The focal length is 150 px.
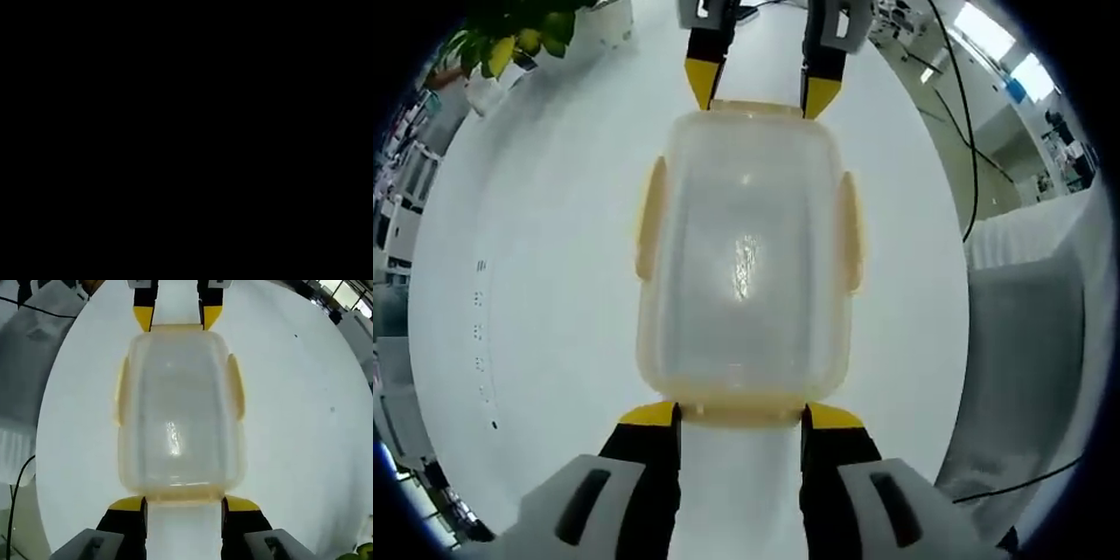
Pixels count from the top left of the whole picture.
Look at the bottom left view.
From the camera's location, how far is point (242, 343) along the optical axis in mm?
249

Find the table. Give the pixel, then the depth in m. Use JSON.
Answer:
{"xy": [292, 420], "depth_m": 0.208}

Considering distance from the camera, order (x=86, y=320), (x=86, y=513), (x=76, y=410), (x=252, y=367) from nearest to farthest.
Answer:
(x=86, y=513) → (x=76, y=410) → (x=252, y=367) → (x=86, y=320)

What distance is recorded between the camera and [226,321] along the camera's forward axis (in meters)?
0.268

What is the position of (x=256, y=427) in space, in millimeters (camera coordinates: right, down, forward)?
(99, 10, 201)

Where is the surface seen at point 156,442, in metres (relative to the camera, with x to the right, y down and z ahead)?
(-0.033, 0.025, 0.171)

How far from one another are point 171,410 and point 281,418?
0.555 ft

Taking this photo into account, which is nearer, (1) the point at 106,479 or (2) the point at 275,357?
(1) the point at 106,479

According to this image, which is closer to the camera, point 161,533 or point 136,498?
point 136,498

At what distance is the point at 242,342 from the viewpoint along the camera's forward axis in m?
0.250

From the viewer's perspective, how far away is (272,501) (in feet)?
0.559

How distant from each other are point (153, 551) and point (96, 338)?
0.382m

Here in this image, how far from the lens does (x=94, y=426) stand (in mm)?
191

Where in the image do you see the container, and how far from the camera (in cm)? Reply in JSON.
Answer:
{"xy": [179, 412], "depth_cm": 18.1}

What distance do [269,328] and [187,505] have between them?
39.3 centimetres

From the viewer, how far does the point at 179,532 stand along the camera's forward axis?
15.5cm

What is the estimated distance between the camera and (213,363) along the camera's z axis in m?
0.205

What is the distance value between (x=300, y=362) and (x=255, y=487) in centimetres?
28.1

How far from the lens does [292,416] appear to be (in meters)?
0.210
